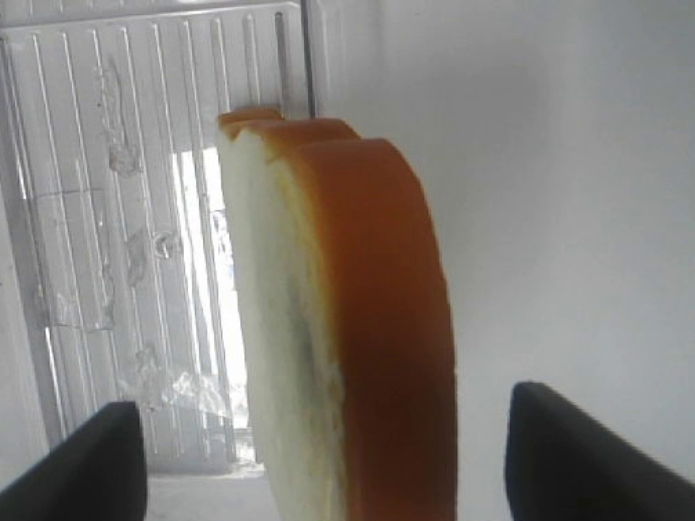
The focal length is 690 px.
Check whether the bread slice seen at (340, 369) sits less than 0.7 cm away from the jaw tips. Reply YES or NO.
NO
